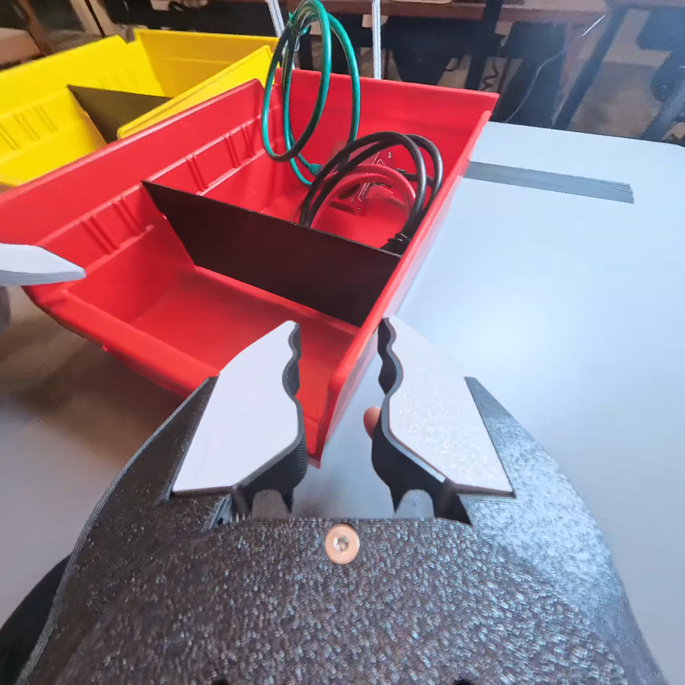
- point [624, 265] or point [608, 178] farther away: point [608, 178]
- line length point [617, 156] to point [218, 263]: 52.9 cm
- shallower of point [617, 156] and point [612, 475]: point [612, 475]
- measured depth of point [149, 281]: 22.6 cm
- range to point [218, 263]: 23.4 cm
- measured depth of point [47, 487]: 16.8 cm
